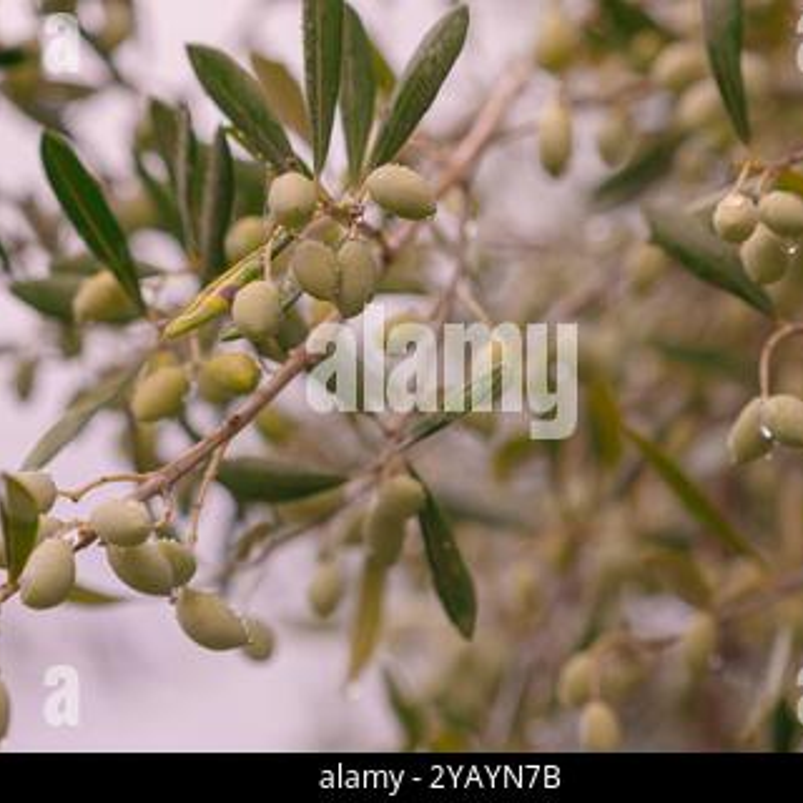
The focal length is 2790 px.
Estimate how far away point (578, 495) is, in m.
0.895
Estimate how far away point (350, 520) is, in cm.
75.9
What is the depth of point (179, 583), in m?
0.591
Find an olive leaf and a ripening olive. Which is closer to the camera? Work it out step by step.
Olive leaf: at (89, 212), depth: about 66.7 cm
Ripening olive: at (555, 139), depth: about 74.8 cm
Compare the depths: 66.7 < 74.8
Closer to the camera: olive leaf
